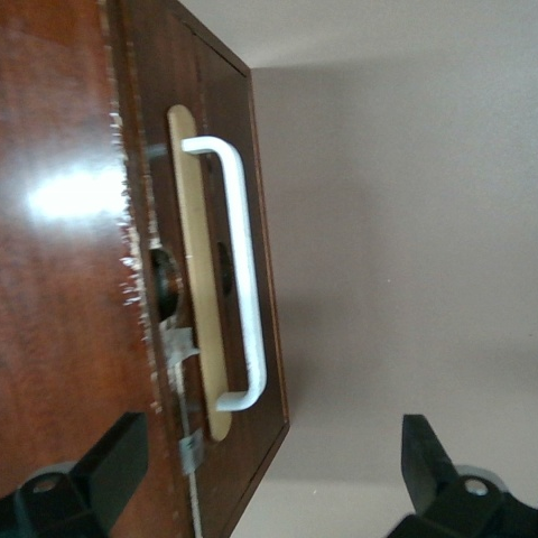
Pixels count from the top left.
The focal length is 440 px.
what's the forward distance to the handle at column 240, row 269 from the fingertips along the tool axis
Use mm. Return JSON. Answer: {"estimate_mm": 94}
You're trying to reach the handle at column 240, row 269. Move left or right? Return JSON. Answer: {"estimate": "left"}
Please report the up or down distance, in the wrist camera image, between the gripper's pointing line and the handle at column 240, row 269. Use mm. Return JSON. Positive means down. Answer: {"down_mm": -57}
